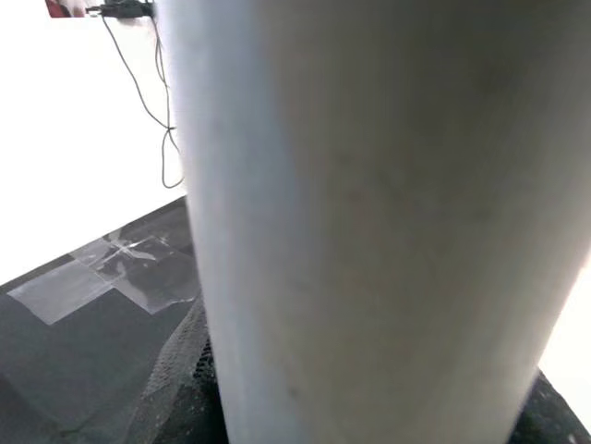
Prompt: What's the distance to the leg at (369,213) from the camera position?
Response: Somewhere near 1.6 in.

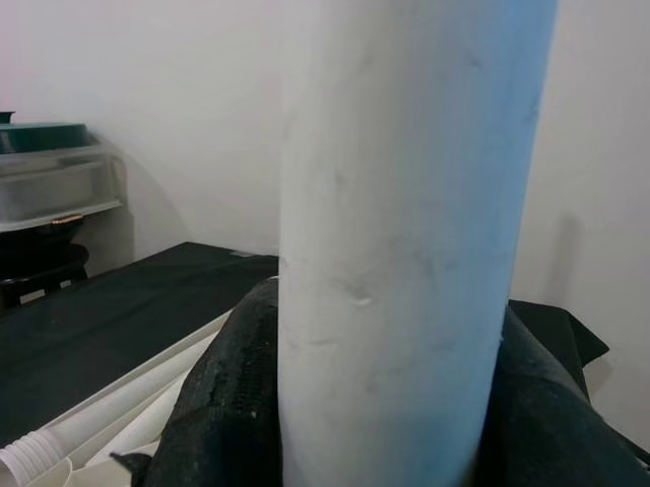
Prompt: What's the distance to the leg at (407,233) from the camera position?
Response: Somewhere near 2.1 in.

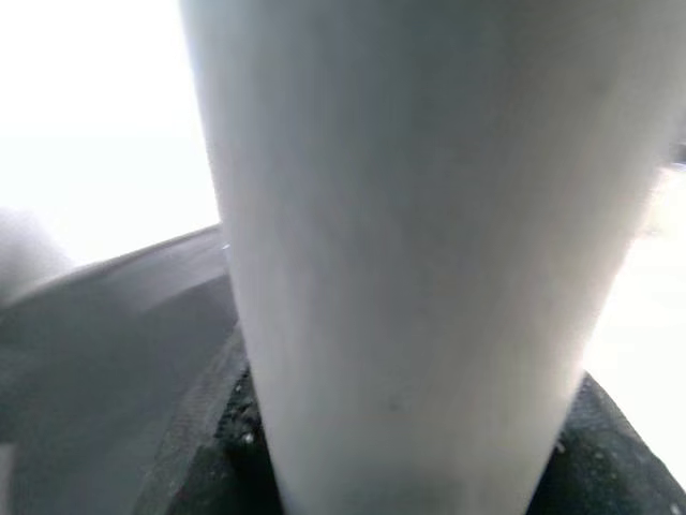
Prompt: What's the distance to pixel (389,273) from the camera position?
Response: Somewhere near 1.8 in.

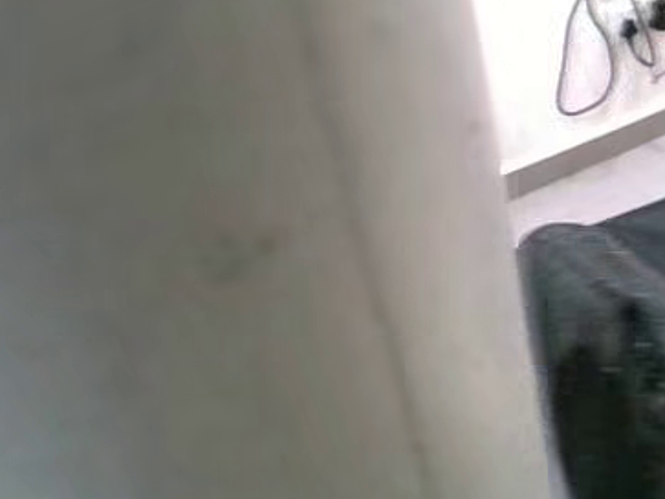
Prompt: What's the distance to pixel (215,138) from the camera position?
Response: Somewhere near 1.9 in.

